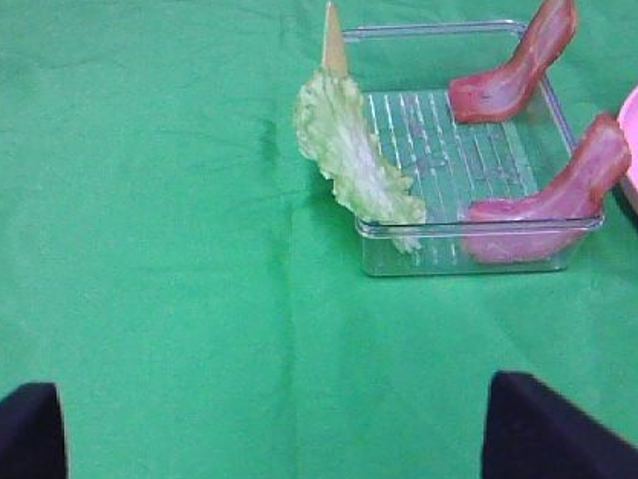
depth of the spot at (631, 417): 39.7 cm
depth of the spot at (231, 394): 39.8 cm
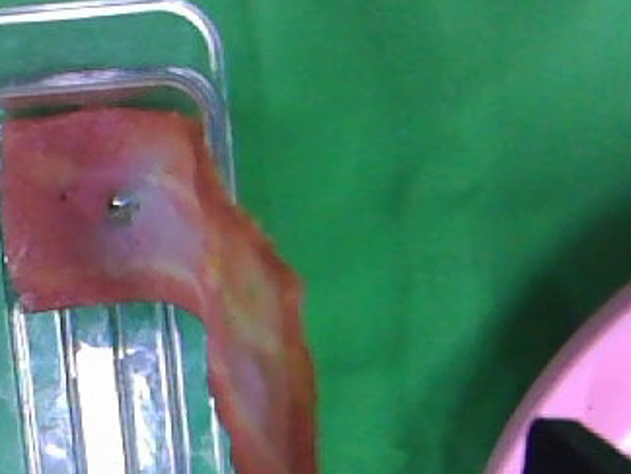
depth of the spot at (18, 264): 20.3 cm
depth of the spot at (544, 332): 21.4 cm
